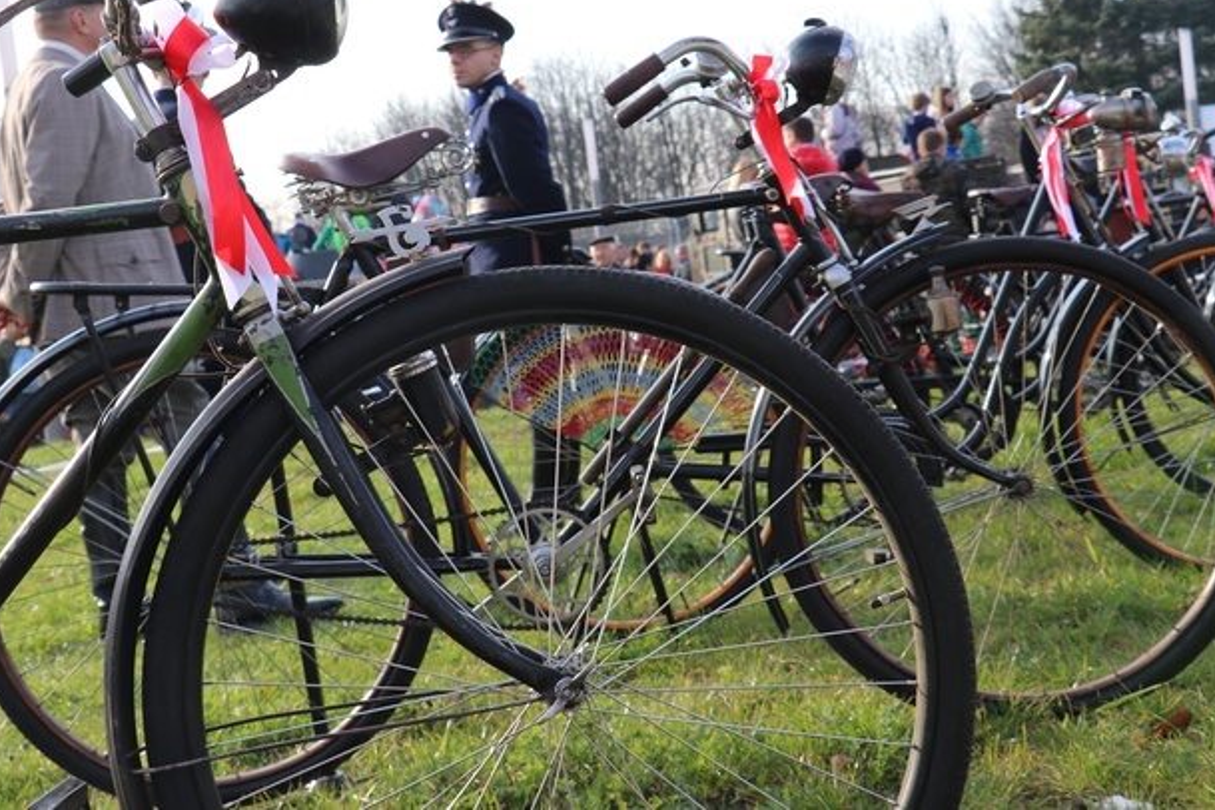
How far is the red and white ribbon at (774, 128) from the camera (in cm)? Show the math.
Endpoints: (759, 54), (803, 222)
Real size: about 40.0 cm
Size in pixels = sqrt((803 - 759)^2 + (222 - 54)^2) = 174 px
Focal length: about 1330 px
Depth = focal length * real size / size in pixels = 1330 * 40.0 / 174 = 305.7 cm
